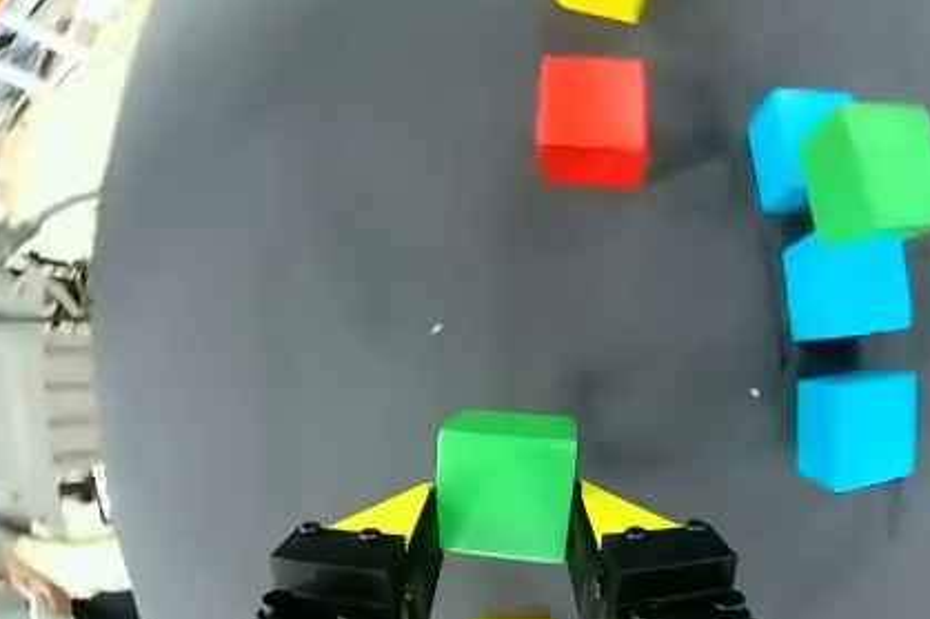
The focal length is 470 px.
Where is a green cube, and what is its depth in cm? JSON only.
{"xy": [502, 462], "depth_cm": 9.8}
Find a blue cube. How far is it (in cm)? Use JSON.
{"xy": [857, 413], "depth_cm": 10.0}
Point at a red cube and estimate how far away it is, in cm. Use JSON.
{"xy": [591, 123], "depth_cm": 11.8}
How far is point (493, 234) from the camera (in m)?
0.150
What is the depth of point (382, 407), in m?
0.152
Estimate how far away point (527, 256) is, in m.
0.147
